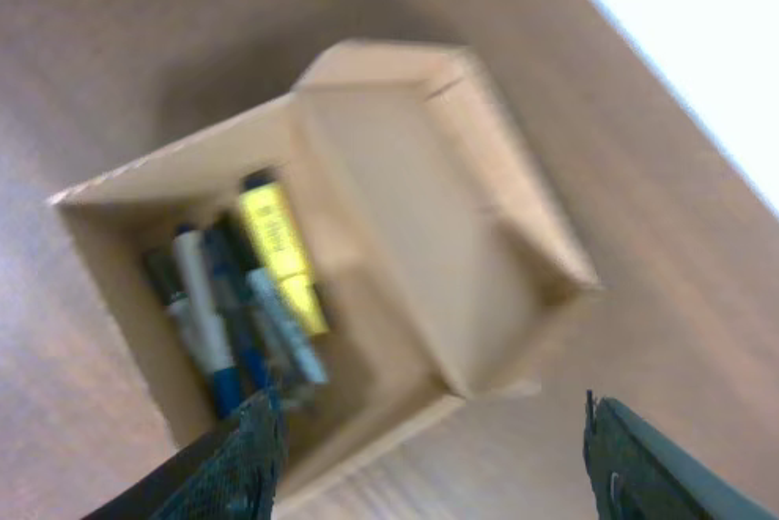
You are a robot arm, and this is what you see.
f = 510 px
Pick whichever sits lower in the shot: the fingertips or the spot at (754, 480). the spot at (754, 480)
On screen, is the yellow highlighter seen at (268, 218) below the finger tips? no
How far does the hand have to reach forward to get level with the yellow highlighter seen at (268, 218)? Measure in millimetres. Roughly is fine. 256
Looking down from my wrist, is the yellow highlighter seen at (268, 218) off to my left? yes
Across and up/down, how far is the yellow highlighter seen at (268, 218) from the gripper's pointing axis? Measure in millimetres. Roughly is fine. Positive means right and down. -119, 66
